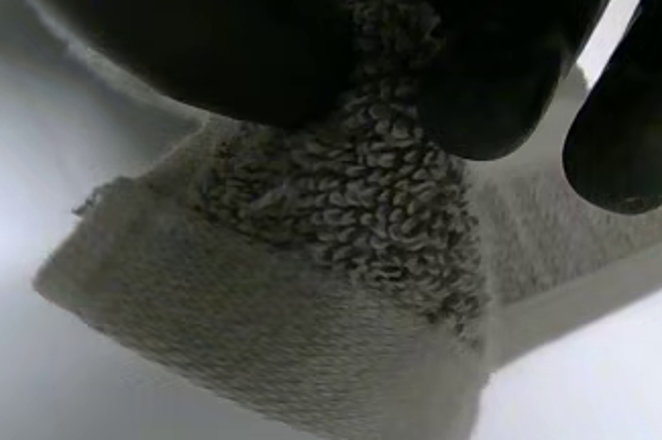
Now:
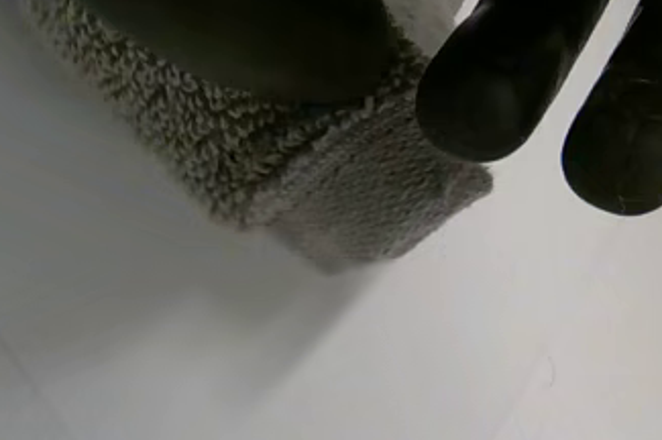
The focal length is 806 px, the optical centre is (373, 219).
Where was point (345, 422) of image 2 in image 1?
out of view
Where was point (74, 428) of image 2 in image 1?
out of view
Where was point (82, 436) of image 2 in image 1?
out of view
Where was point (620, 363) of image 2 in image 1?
out of view
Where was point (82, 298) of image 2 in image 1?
out of view
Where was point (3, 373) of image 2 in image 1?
out of view
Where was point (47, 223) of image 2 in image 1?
out of view
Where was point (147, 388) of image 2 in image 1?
out of view
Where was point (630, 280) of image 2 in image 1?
out of view
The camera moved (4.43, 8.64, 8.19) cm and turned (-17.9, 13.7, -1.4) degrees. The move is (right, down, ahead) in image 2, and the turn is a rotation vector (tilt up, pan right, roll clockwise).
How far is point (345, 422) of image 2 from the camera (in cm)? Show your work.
In image 1: out of view, so can't triangulate
Depth ≈ 19.3 cm
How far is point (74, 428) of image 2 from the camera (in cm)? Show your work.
In image 1: out of view, so can't triangulate
Depth ≈ 14.4 cm
